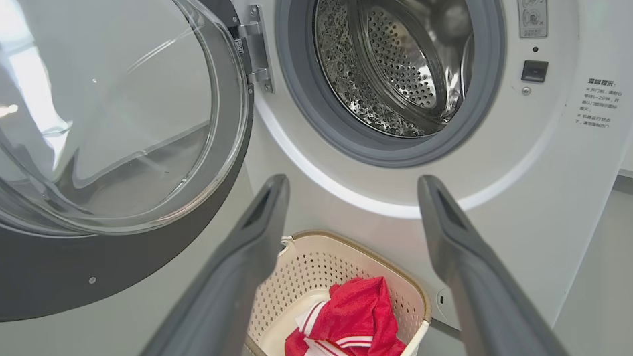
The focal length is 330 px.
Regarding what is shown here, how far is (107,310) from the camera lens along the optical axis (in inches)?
25.89

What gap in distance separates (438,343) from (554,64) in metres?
0.44

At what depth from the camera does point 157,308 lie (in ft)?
2.13

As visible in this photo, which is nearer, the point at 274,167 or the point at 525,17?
the point at 525,17

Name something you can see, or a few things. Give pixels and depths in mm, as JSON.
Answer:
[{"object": "machine", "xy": [573, 155], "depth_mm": 286}, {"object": "steel drum", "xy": [394, 49], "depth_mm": 699}]

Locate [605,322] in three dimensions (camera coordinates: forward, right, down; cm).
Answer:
(51.9, 47.5, 24.0)

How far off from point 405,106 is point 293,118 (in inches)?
13.03

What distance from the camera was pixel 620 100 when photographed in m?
0.24

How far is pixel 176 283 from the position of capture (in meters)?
0.70

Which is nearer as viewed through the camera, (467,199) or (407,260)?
(467,199)

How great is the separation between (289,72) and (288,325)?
41.2cm

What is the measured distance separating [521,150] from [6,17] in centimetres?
48.8

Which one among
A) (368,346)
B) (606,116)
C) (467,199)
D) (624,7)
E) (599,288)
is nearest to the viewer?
(624,7)

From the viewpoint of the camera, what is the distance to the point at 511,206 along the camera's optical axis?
35.0 cm

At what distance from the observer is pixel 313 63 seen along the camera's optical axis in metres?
0.51

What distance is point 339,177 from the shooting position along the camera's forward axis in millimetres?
524

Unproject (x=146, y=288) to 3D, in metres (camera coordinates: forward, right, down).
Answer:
(0.696, -0.340, 0.219)

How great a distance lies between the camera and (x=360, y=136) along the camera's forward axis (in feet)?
1.59
